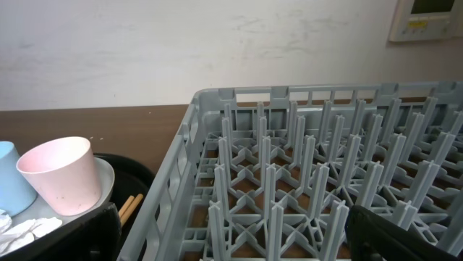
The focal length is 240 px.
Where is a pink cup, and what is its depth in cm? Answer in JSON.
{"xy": [44, 162], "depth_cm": 30.3}
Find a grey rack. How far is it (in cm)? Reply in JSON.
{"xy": [259, 216], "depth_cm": 28.0}
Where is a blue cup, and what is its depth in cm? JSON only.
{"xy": [18, 194], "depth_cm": 31.2}
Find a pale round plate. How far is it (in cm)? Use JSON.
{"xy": [39, 210], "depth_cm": 32.4}
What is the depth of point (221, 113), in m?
0.443
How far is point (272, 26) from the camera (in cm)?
53.5
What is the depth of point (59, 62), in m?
0.596
